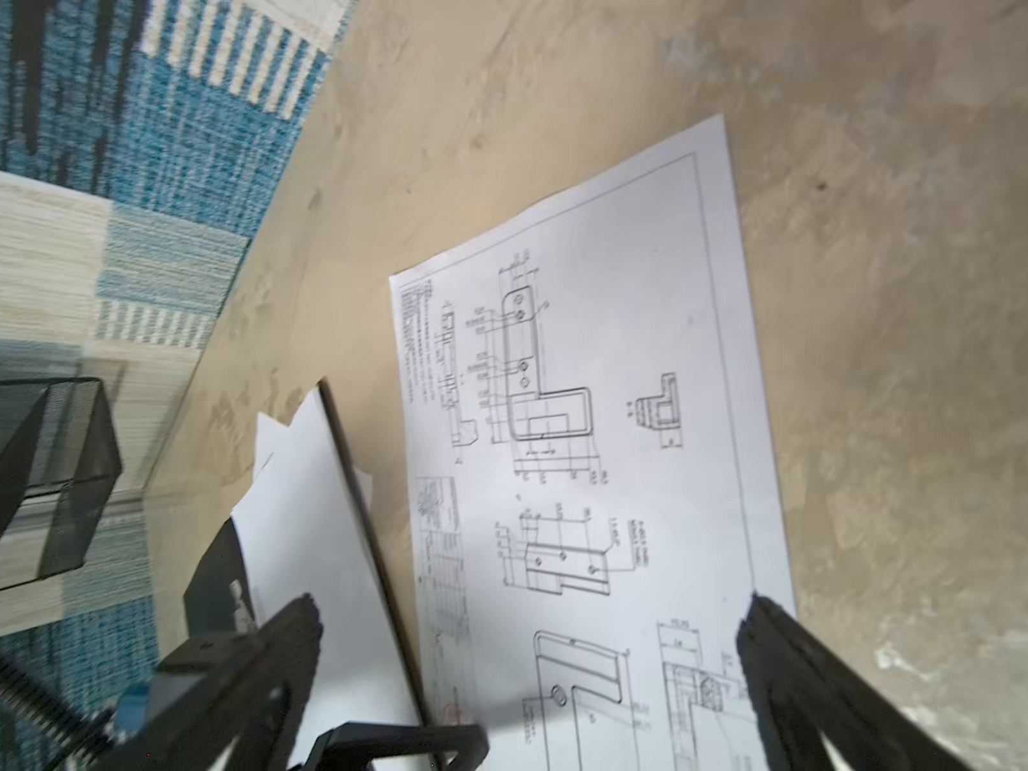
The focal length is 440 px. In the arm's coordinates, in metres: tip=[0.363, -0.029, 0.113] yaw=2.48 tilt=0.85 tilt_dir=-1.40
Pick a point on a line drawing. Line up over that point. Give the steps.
Line drawing: pixel (586, 710)
Going straight down, the gripper lands at: (687, 530)
Offset right in the picture ≈ -0.050 m
Offset up in the picture ≈ -0.084 m
Picture right, in the arm's axes = (cos(yaw), sin(yaw)) = (cos(2.48), sin(2.48)) = (-0.789, 0.614)
Picture up, in the arm's axes = (-sin(yaw), cos(yaw)) = (-0.614, -0.789)
Move = offset right × picture right + offset up × picture up = -0.050 × (-0.789, 0.614) + (-0.084) × (-0.614, -0.789) = (0.091, 0.036) m
Goal = tip + move = (0.363, -0.029) + (0.091, 0.036) = (0.454, 0.007) m
Length of the move = √(0.091² + 0.036²) = 0.098 m
Lined up before the move (within 0.02 m)? 0.098 ≥ 0.02, so no
